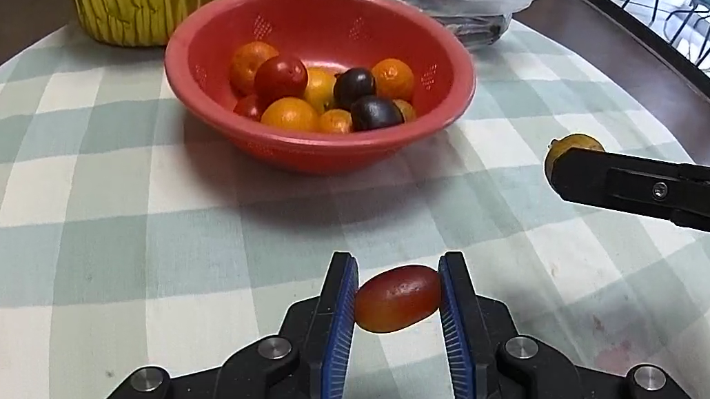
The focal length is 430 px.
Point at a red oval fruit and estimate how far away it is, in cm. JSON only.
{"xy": [396, 300], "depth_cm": 10.9}
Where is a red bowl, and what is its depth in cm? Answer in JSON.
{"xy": [338, 29], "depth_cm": 33.5}
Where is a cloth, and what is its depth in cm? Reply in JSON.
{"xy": [70, 234], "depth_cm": 18.1}
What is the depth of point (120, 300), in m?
0.166
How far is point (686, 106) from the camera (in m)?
1.725
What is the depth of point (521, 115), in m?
0.351
